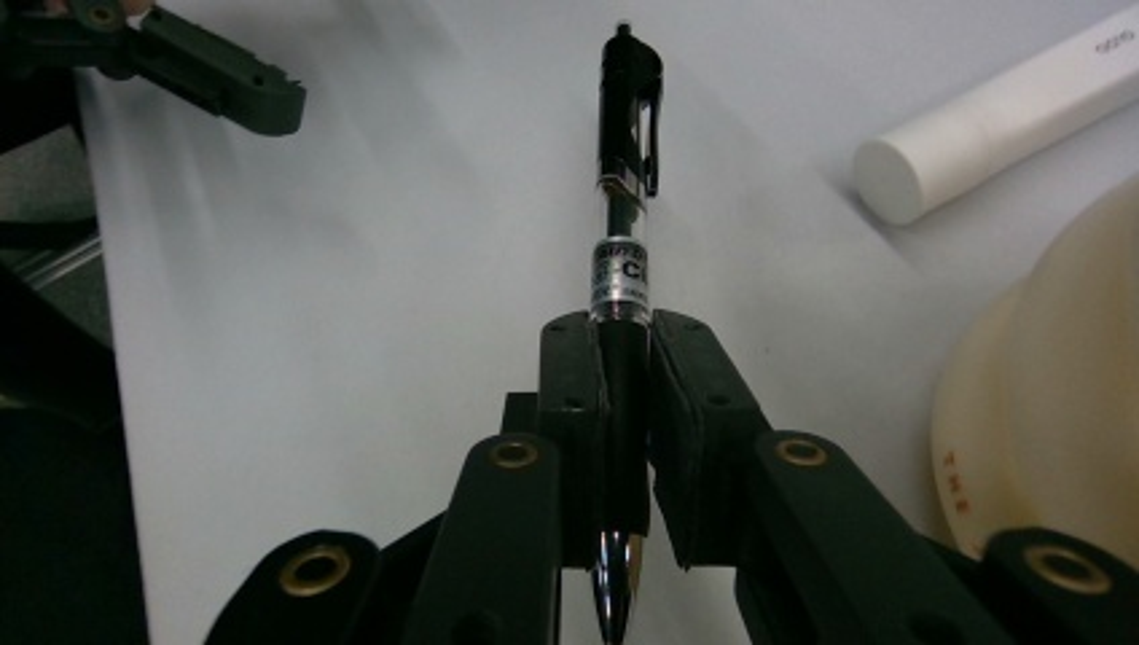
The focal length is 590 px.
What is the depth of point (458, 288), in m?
0.184
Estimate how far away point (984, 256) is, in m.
0.155
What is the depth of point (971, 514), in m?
0.110
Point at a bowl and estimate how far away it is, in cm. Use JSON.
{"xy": [1049, 404], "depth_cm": 8.7}
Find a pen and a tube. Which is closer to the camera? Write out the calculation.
Pen: pixel (621, 253), depth ≈ 9.8 cm
Tube: pixel (992, 114), depth ≈ 14.6 cm
Compare the depths: 9.8 < 14.6
Answer: pen
